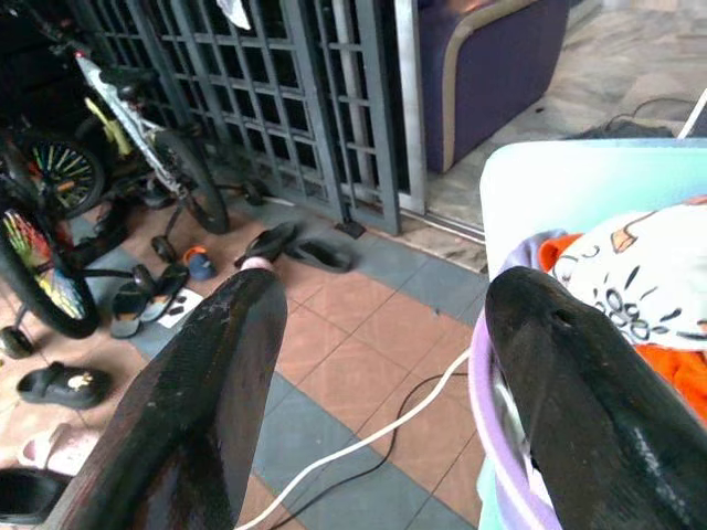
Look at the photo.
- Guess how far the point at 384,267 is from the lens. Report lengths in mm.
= 1217
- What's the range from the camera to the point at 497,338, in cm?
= 10
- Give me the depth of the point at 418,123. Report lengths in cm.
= 118
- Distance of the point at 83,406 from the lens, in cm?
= 101
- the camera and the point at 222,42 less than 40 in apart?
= no
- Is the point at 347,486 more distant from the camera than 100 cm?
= no
